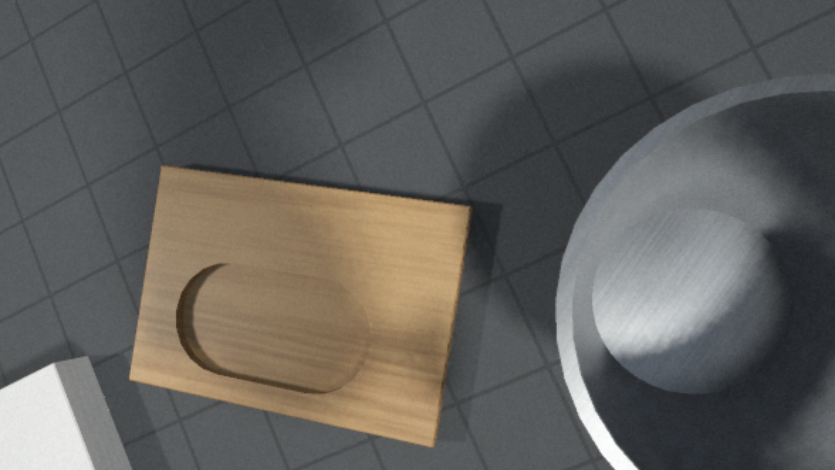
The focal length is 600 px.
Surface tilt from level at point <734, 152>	80 deg
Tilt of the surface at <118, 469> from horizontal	90 deg
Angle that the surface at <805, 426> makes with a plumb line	10 deg
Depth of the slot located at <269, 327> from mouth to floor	0.4 cm
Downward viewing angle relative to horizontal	81 deg
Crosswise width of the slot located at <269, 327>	3.8 cm
